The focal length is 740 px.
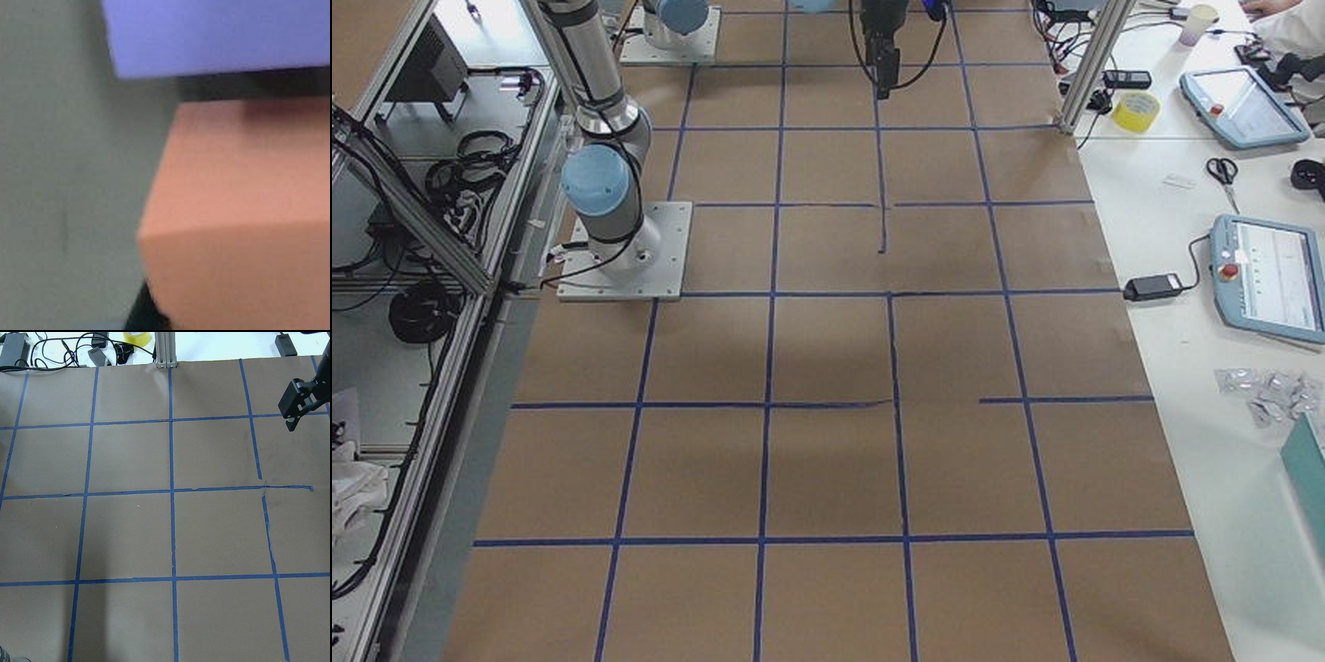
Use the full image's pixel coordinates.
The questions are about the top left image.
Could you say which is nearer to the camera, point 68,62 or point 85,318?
point 68,62

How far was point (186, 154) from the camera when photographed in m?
0.142

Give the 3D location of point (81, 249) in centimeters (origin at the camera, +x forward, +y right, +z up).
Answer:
(21.4, -2.2, -2.3)

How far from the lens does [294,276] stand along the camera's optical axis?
0.119 m

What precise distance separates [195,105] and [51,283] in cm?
8.1

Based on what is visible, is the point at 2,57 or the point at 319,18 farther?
the point at 2,57

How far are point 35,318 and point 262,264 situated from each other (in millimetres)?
120

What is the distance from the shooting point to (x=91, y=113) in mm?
197

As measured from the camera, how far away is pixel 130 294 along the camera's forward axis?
0.217 metres

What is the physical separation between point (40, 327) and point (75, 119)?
0.214ft

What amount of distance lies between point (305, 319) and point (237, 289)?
12 mm

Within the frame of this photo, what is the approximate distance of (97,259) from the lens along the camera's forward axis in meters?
0.214

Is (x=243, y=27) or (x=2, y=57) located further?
(x=2, y=57)

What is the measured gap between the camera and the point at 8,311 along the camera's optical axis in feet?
0.737

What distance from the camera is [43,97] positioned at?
0.197 m

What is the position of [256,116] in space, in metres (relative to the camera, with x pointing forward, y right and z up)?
(0.156, 0.019, 0.010)

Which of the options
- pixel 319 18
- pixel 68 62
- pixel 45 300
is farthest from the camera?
pixel 45 300

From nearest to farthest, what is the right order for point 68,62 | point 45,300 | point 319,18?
point 319,18 → point 68,62 → point 45,300

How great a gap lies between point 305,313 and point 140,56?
51mm

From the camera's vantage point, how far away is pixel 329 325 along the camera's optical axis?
122mm

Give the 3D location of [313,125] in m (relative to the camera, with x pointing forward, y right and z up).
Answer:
(0.150, 0.030, 0.008)

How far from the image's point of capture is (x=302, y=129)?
14.8 centimetres
